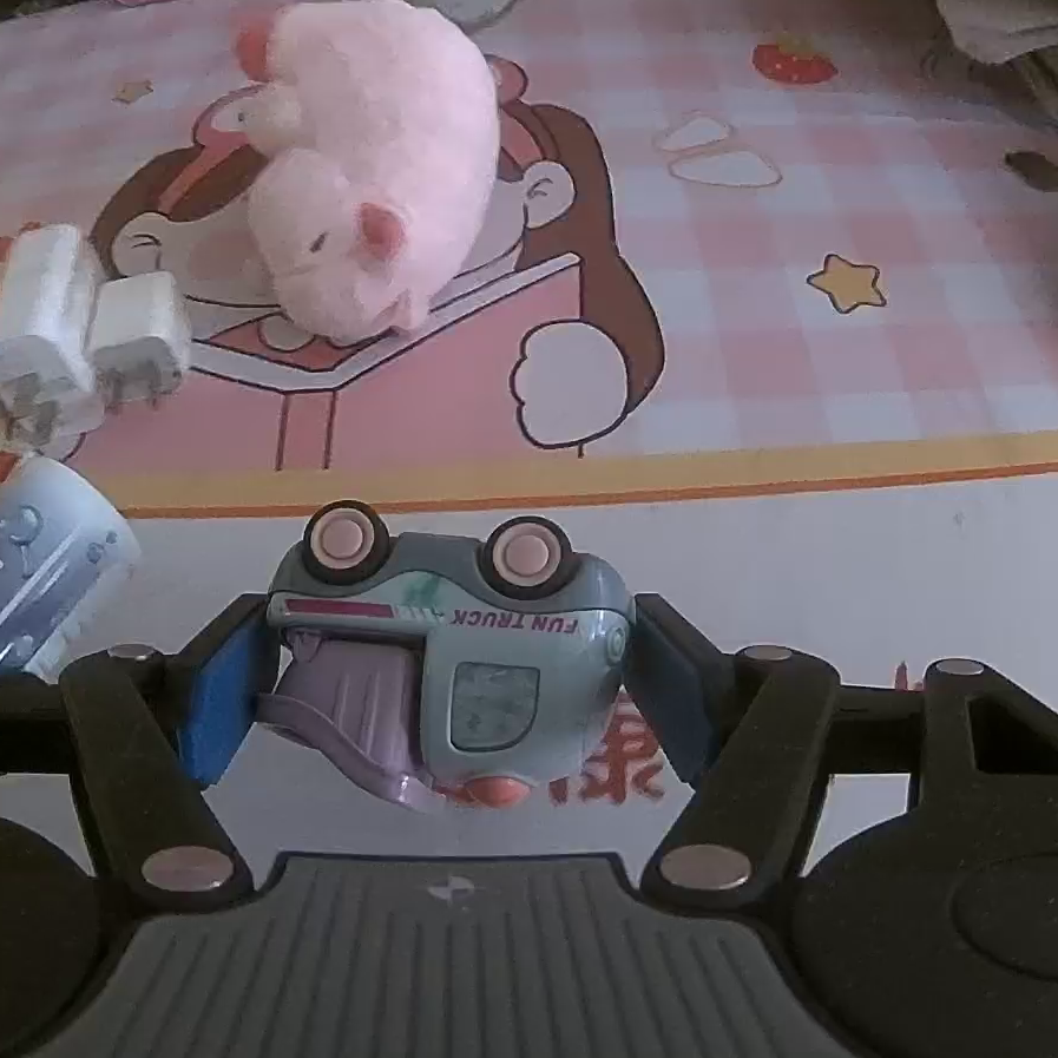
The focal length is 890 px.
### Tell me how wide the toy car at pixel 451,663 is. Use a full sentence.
A gripper closing on the toy car at pixel 451,663 needs an opening of about 1.9 in.

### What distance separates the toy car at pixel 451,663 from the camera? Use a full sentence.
From where the picture was taken, the toy car at pixel 451,663 is about 4.6 in away.

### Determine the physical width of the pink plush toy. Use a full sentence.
A grasp on the pink plush toy requires a jaw opening of about 2.7 in.

